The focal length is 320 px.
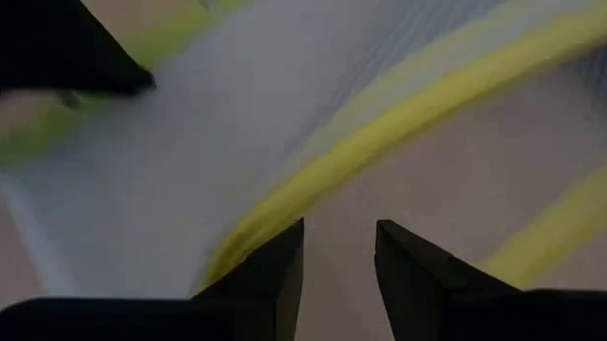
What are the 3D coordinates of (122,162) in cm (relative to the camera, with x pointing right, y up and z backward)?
(-11.0, 0.5, -19.2)

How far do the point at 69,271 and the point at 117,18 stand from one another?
17.3cm

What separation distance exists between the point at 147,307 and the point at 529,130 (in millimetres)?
197

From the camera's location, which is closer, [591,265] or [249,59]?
[591,265]

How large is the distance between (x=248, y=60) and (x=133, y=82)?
0.070 m

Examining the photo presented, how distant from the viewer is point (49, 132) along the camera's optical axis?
0.674 feet

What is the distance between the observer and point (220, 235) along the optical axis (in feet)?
0.565

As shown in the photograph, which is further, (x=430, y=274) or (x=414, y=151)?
(x=414, y=151)

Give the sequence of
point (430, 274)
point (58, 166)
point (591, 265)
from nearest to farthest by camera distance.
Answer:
point (430, 274)
point (591, 265)
point (58, 166)

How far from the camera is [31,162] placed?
200 mm

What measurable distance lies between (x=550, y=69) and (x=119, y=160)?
0.257 metres

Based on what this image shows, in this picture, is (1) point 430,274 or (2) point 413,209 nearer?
(1) point 430,274

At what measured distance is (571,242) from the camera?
151 millimetres

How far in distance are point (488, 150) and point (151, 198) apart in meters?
0.189

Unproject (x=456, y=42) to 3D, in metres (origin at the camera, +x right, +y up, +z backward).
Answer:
(0.092, 0.077, -0.191)

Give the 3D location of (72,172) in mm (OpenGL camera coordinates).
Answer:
(-143, -1, -195)

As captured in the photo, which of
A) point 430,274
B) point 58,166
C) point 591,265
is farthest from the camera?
point 58,166

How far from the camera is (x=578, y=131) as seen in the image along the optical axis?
0.166 metres

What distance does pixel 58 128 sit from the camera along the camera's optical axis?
0.205m

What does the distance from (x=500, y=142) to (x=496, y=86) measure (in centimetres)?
3.4

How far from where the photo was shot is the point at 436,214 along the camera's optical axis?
0.162m

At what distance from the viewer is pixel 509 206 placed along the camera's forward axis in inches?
6.26

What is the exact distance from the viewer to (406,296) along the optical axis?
0.075m
